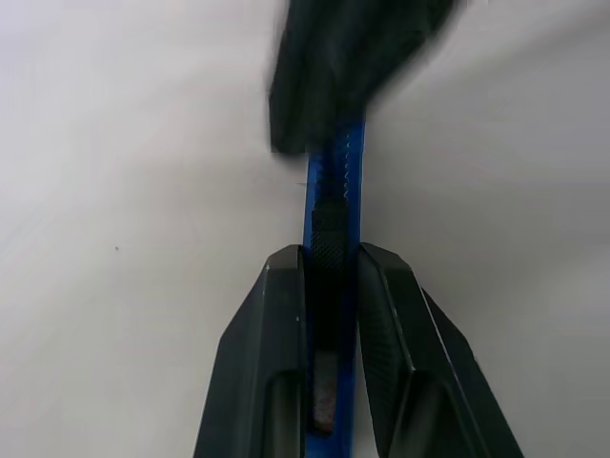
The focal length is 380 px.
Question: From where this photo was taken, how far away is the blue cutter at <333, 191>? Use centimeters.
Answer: 9.8 cm.

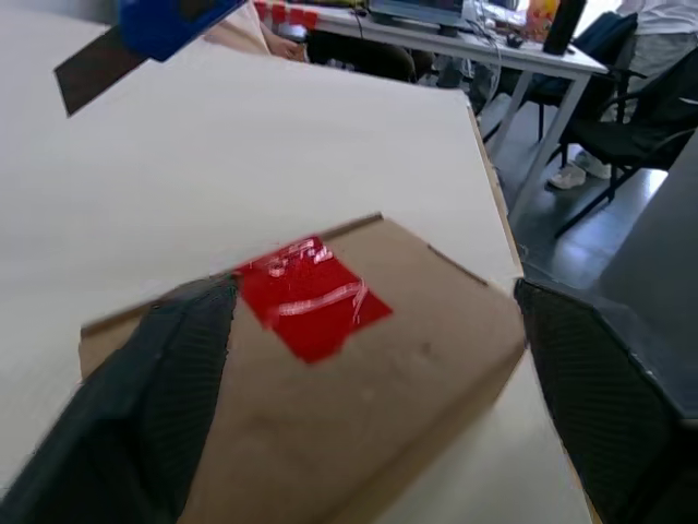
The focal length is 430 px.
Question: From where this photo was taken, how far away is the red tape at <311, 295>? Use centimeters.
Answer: 15.7 cm.

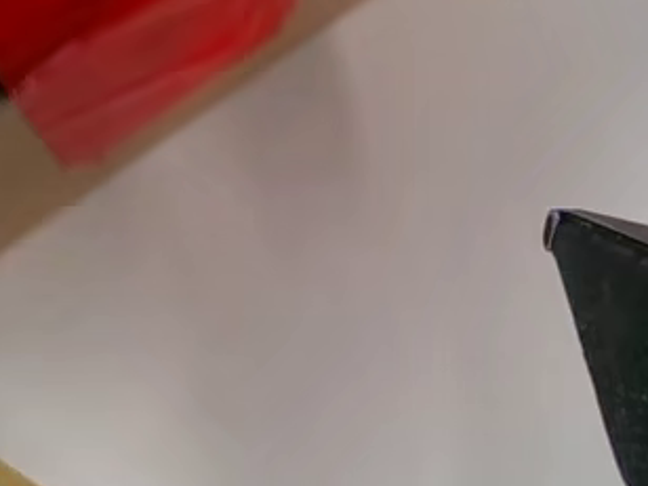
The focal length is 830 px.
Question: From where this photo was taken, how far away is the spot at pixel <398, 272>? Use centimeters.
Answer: 15.3 cm.

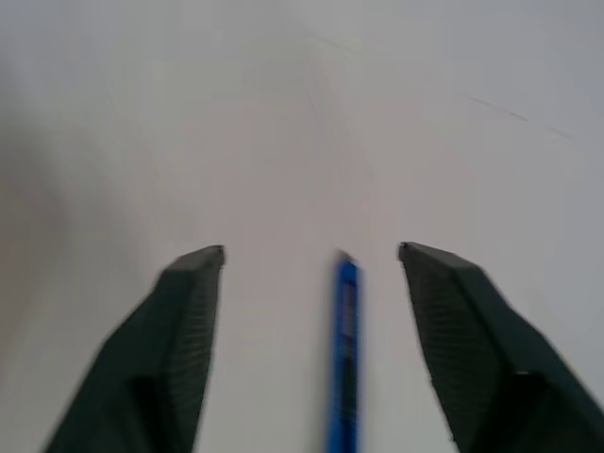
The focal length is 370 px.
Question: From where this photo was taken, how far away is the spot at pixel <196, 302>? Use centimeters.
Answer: 7.2 cm.

